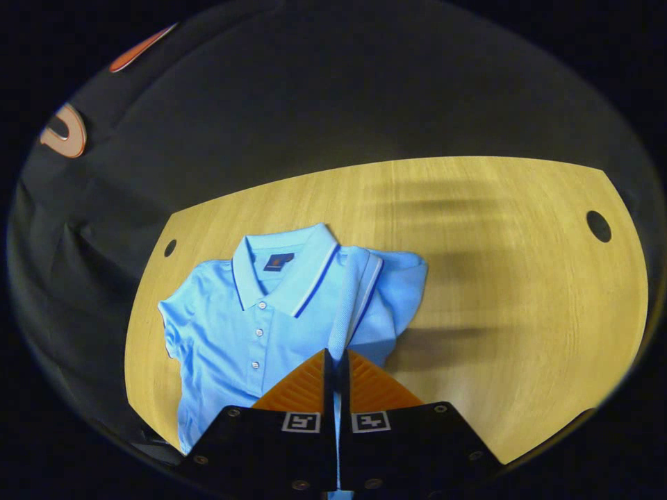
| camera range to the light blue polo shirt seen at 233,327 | 10 in |
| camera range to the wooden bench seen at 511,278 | 7 in |
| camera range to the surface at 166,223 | 21 in |
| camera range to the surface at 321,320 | 9 in |
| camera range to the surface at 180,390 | 9 in |
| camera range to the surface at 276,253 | 12 in |
